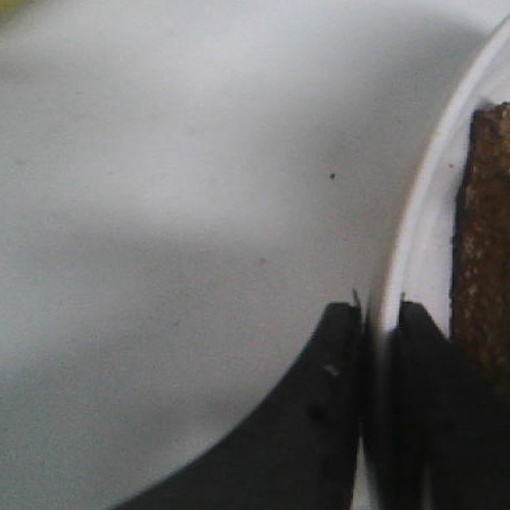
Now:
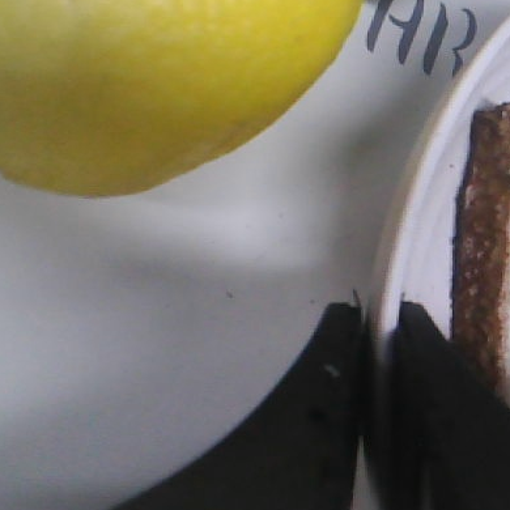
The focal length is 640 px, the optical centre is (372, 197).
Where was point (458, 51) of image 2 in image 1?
out of view
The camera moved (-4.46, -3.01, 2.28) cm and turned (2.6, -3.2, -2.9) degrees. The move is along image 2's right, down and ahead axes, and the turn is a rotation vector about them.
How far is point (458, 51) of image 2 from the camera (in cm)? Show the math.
Same point in image 1: out of view, so can't triangulate
Estimated depth ≈ 21.6 cm
